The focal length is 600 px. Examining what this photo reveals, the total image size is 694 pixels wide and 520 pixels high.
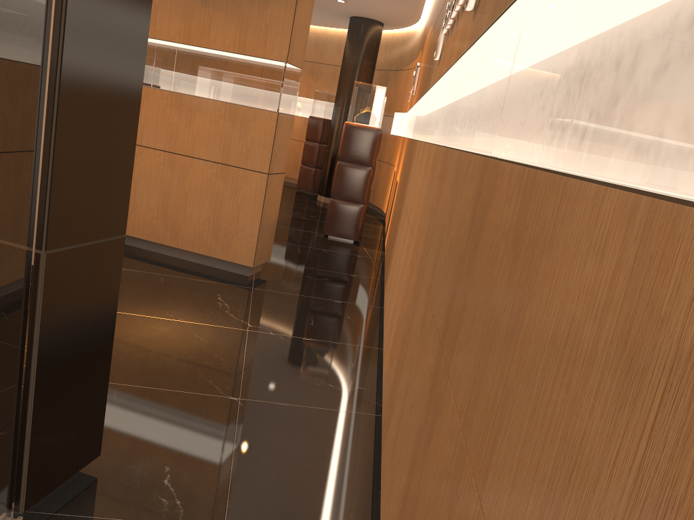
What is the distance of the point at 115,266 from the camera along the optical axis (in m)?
2.11

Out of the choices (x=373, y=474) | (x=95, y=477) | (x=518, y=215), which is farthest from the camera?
(x=373, y=474)

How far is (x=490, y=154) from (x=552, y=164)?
57 cm

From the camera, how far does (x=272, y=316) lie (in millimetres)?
4431

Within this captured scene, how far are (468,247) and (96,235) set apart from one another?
1220mm

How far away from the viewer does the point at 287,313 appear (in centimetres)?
457

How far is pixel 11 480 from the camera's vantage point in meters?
1.88

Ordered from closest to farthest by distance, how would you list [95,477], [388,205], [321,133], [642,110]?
[642,110]
[95,477]
[388,205]
[321,133]

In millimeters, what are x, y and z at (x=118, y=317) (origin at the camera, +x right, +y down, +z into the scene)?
(-1456, 370, 3837)

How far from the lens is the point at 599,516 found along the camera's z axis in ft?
1.77

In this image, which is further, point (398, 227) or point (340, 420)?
point (398, 227)

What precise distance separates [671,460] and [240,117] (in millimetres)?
4939

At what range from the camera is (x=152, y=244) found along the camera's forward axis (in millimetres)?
5533

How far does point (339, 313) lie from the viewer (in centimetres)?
482

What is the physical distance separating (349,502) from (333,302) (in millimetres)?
2730

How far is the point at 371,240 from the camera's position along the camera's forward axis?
8294mm

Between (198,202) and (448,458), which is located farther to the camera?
(198,202)

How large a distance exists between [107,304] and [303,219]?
6.84m

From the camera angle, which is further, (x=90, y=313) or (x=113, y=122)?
(x=90, y=313)

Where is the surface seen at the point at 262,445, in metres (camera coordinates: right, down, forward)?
(-0.38, 0.84, 2.71)

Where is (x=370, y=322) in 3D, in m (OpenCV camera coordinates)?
(0.18, 0.49, 4.74)

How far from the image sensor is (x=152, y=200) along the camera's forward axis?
212 inches

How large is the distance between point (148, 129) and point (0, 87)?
13.2 ft
